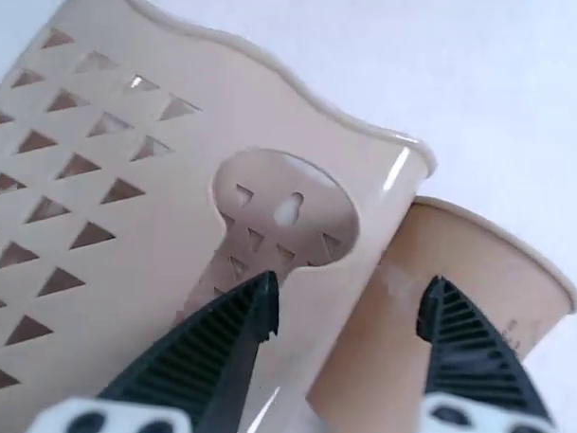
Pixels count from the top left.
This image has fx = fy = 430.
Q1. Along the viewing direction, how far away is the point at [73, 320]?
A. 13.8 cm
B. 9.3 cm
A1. A

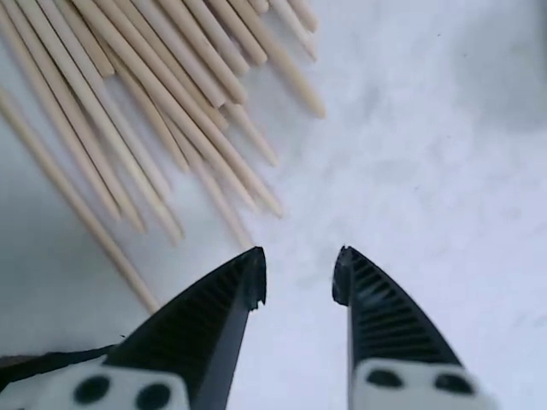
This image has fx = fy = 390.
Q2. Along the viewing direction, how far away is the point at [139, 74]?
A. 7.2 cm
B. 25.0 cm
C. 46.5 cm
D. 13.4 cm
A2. D

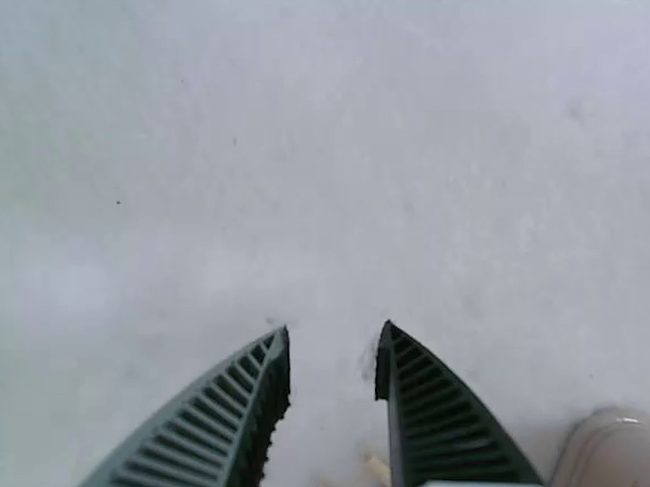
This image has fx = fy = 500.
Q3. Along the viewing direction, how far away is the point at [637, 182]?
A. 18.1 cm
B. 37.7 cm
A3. A

